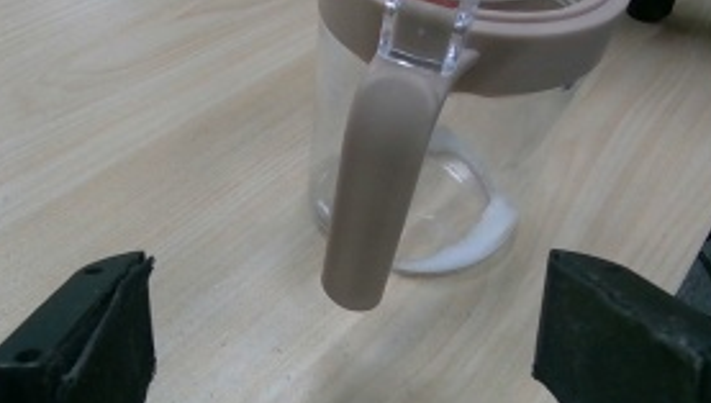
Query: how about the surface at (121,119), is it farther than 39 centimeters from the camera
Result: No
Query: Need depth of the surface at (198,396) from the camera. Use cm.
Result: About 15.7 centimeters
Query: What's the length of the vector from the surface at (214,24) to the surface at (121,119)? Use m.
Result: About 0.087 meters
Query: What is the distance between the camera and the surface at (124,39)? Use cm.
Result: About 27.8 centimeters
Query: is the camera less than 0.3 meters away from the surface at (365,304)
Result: Yes
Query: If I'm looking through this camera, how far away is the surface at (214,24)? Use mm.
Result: About 296 millimeters
